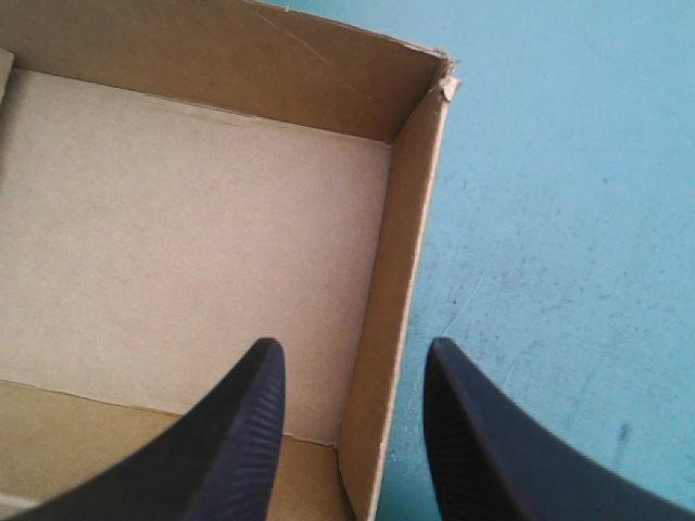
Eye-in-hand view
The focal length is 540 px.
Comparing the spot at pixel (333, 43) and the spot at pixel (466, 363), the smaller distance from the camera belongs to the spot at pixel (466, 363).
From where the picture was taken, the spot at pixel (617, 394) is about thirty-one centimetres away.
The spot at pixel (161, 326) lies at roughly twenty-nine centimetres from the camera.
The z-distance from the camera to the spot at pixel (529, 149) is thirty-three centimetres.
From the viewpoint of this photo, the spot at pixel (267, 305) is twenty-nine centimetres away.
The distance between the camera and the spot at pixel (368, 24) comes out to thirty-three centimetres.
